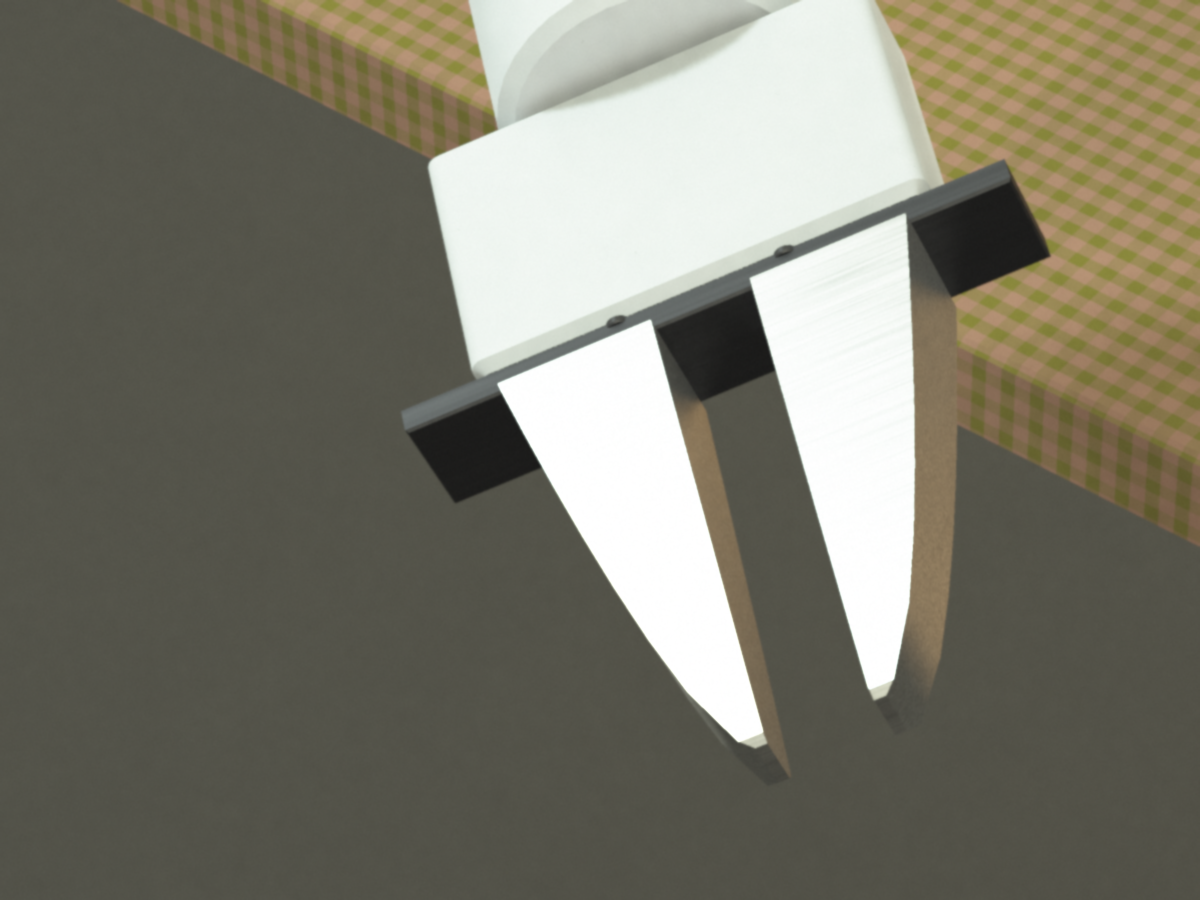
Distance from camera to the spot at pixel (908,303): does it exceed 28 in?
Yes
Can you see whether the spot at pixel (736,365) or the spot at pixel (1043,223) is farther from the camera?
The spot at pixel (1043,223)
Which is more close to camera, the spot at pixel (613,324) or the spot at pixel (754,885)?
The spot at pixel (613,324)
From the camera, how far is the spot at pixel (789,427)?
About 89.0 in
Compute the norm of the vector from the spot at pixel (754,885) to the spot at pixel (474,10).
About 42.0 in
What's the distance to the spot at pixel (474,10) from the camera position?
About 40.9 in
